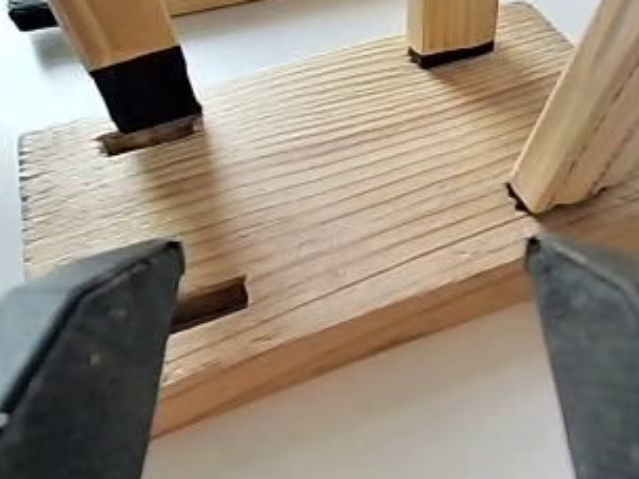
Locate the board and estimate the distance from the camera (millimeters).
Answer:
(345,202), 221 millimeters

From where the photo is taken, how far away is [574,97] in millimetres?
174

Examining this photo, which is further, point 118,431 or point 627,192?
point 627,192

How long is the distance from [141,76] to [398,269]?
0.381ft

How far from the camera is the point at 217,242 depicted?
8.51 inches

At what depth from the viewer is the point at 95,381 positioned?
0.08 meters

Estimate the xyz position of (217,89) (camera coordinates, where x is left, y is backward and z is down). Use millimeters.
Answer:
(42, -267, -62)

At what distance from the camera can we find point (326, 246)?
0.688 feet

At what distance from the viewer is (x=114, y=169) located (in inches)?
9.57

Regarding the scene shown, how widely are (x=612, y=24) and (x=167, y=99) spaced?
0.16 metres

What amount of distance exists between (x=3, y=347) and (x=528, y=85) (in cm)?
22.8

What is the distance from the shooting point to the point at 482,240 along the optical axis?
0.20 metres

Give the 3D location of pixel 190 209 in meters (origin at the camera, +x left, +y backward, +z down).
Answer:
(0.045, -0.227, -0.011)

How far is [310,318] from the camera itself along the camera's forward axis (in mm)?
193

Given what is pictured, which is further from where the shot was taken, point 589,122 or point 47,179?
point 47,179

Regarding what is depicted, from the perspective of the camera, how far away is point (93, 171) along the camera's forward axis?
9.58 inches

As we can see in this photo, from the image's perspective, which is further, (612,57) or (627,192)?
(627,192)
